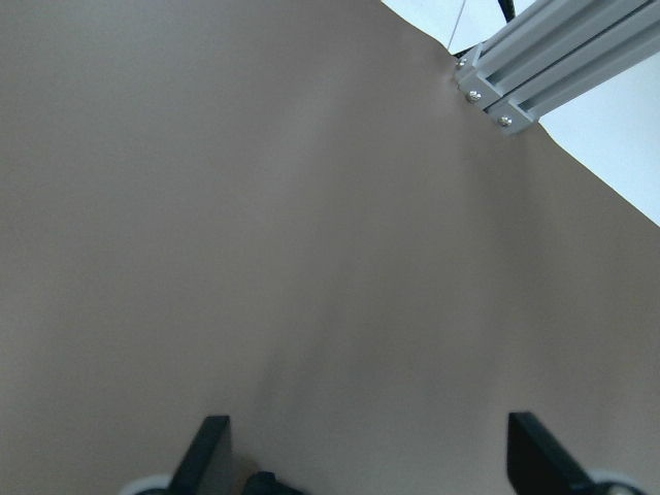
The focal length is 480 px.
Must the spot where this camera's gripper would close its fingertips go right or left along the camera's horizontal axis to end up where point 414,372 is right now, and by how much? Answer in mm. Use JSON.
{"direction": "right", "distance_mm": 36}

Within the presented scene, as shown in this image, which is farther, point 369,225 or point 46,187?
point 369,225

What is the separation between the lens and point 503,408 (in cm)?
30.8

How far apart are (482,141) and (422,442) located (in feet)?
0.715

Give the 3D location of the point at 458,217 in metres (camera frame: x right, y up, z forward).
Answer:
(0.086, 0.021, 0.331)

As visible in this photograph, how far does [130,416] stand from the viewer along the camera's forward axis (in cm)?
21.2

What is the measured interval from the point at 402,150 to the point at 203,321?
17.3 centimetres

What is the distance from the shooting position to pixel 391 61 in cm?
33.7

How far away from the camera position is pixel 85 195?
22.7cm

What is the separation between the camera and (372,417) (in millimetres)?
265

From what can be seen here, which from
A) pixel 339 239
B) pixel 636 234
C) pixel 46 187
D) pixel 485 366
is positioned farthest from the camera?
pixel 636 234

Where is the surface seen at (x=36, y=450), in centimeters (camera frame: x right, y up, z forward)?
(-12.2, -8.3, 19.4)

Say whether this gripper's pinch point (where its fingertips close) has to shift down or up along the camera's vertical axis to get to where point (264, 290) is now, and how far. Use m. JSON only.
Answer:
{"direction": "up", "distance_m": 0.035}

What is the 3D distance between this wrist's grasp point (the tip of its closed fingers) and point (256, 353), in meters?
0.099

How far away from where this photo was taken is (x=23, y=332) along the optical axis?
202mm

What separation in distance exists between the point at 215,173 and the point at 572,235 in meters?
0.286

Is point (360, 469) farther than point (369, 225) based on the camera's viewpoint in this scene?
No

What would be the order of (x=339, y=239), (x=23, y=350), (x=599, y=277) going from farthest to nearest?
(x=599, y=277), (x=339, y=239), (x=23, y=350)

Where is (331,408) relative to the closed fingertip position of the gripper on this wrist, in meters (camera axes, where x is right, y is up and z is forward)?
(-0.013, -0.028, 0.095)

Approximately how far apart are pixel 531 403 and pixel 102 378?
0.263 m

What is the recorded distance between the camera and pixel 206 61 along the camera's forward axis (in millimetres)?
274

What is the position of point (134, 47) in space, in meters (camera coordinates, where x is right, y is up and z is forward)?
(-0.108, 0.107, 0.257)

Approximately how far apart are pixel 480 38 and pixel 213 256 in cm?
41.5

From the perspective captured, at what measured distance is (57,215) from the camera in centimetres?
22.0

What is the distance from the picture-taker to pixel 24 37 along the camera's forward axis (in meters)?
0.233

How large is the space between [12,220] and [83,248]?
3.1 cm

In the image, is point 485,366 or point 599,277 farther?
point 599,277
